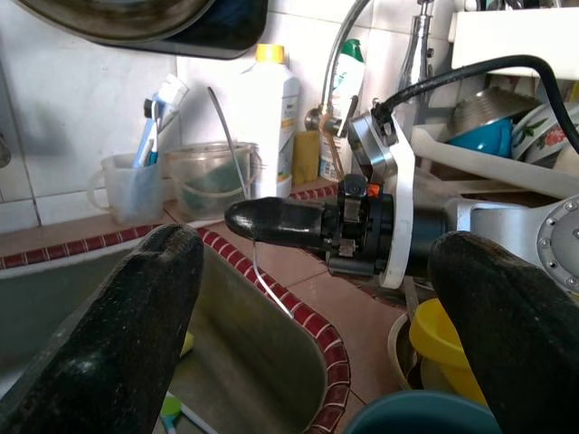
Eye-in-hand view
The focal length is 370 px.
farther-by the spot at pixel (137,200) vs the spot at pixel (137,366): 38 centimeters
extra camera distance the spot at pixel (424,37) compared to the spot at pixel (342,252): 28 centimeters
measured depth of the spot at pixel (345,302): 35 centimeters
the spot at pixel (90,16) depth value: 36 centimeters
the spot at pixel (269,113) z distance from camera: 49 centimeters
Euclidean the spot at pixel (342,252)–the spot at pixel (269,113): 33 centimeters
